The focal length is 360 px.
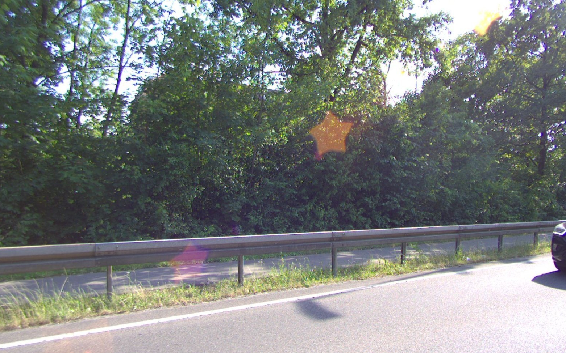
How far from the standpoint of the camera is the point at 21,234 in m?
7.00

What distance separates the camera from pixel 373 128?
1138cm

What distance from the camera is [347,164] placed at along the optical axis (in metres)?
11.1

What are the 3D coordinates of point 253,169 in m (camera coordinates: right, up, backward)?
(-0.92, 0.21, -11.14)

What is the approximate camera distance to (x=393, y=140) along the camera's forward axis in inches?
529

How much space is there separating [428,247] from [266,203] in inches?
176

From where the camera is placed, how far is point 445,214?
15.2 metres

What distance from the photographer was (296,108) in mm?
9538

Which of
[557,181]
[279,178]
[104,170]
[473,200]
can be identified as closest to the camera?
[104,170]

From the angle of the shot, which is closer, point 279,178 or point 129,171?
point 129,171

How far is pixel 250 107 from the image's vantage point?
35.8ft

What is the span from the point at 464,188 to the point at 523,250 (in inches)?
353

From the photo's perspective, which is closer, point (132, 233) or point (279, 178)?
point (132, 233)

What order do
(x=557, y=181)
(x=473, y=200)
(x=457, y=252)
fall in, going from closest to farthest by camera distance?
1. (x=457, y=252)
2. (x=473, y=200)
3. (x=557, y=181)

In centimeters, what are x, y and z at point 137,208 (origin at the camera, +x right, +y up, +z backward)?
(-344, -74, -838)

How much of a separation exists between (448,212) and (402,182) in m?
3.83

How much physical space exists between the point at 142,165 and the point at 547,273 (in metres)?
8.60

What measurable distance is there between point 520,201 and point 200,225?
651 inches

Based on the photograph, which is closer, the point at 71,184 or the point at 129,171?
the point at 129,171

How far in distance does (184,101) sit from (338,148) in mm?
4752

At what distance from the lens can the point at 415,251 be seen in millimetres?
8710

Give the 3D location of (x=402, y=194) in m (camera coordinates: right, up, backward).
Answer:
(4.19, -0.61, -12.66)

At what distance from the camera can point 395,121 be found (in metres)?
11.5
